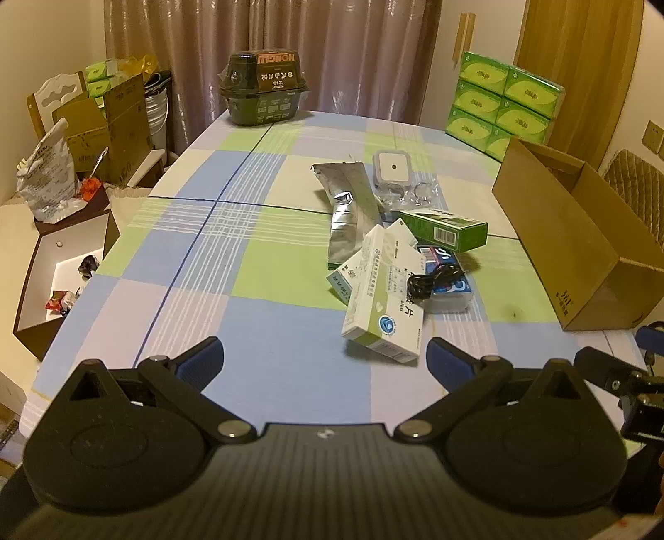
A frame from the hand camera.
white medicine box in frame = YES
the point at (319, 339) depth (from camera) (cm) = 29.4
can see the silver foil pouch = YES
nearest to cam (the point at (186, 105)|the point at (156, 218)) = point at (156, 218)
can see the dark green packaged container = YES
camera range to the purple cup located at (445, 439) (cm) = no purple cup in view
